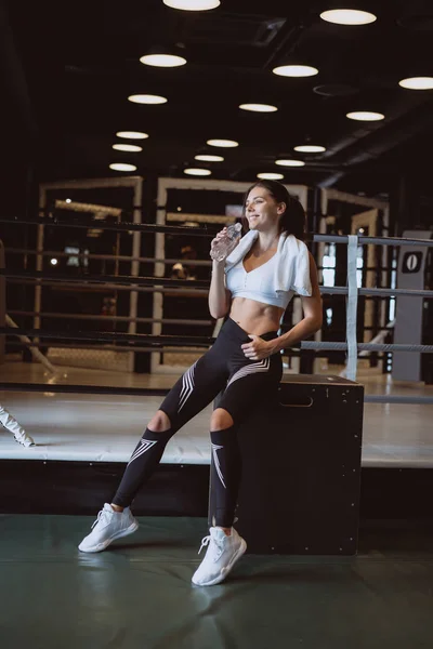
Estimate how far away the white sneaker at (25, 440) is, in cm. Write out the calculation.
Edge pixels: (14, 435), (32, 447)
Physical size across the line of sight ≈ 8.7 cm
Apparent size = sqrt((32 - 14)^2 + (447 - 435)^2) = 22 px
Focal length ≈ 910 px
Distance from the camera = focal length * physical size / apparent size = 910 * 8.7 / 22 = 359.9 cm
